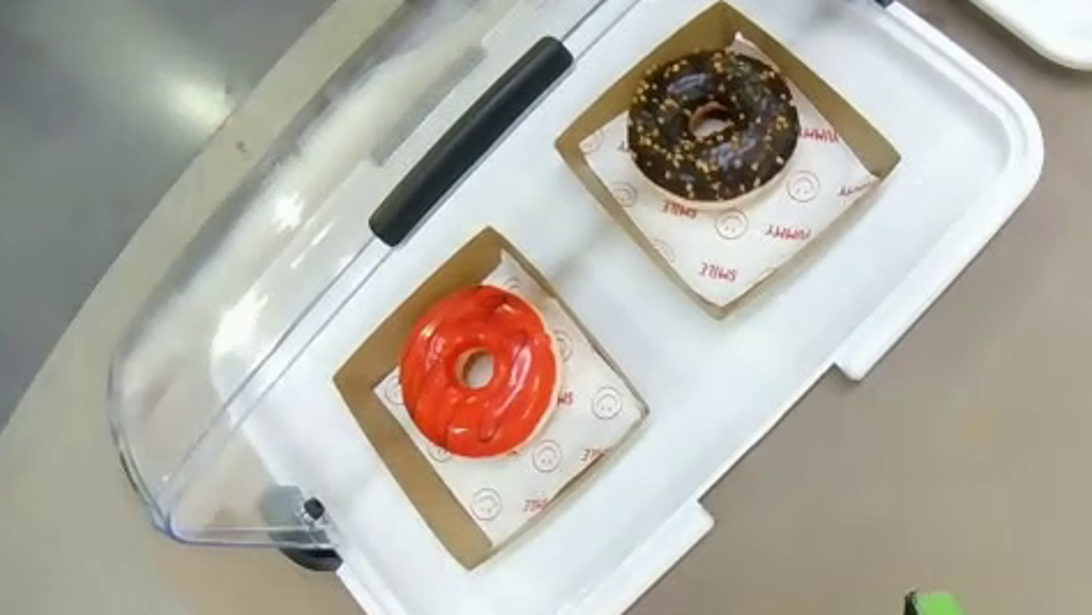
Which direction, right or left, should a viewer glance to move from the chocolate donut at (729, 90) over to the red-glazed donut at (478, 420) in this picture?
left
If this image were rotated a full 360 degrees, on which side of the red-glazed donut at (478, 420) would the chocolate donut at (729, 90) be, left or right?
right
